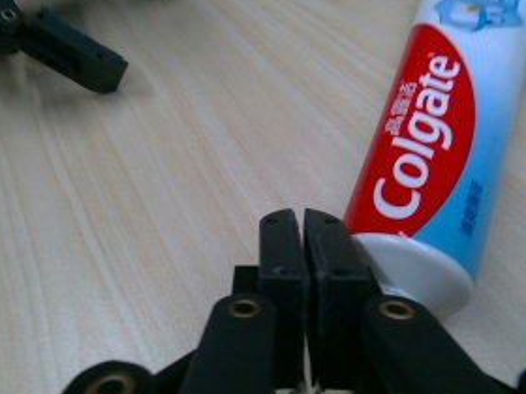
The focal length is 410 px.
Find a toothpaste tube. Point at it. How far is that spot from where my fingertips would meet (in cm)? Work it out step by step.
Where the fingertips would meet: at (289, 235), depth ~ 11.2 cm
Toothpaste tube: at (419, 211), depth ~ 11.4 cm
Ahead = object depth - fingertip depth = 11.4 - 11.2 = 0.2 cm
Right of the fingertips ~ 3.7 cm
Down from the fingertips ~ -0.7 cm
Distance = sqrt(ahead**2 + right**2 + down**2) = sqrt(0.2**2 + 3.7**2 + (-0.7)**2) = 3.8 cm
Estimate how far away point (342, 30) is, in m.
0.199
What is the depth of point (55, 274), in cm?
15.3
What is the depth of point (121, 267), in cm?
15.0
